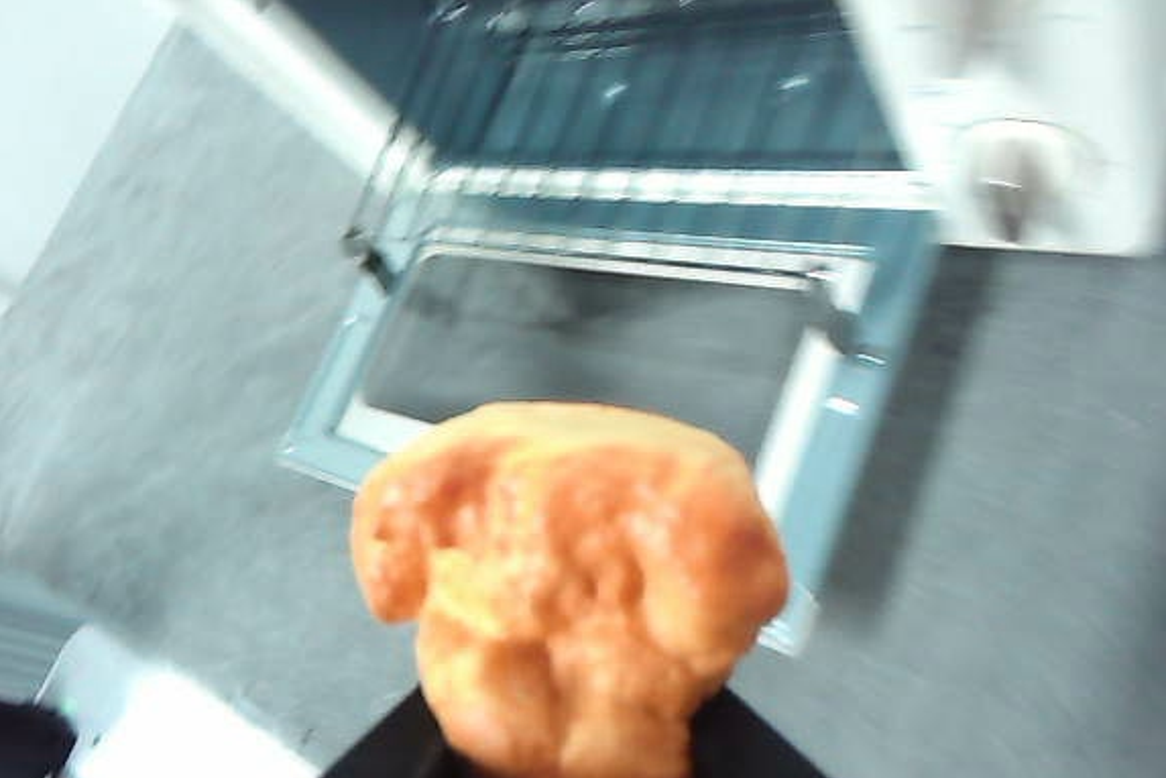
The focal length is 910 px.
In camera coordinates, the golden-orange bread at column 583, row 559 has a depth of 87 mm.
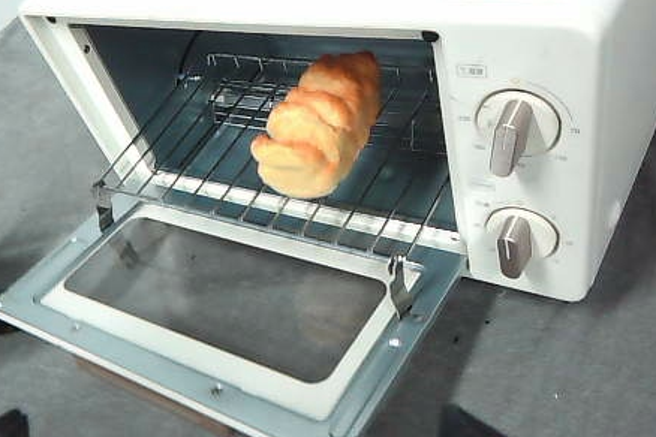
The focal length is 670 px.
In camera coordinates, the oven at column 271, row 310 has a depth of 482 mm.
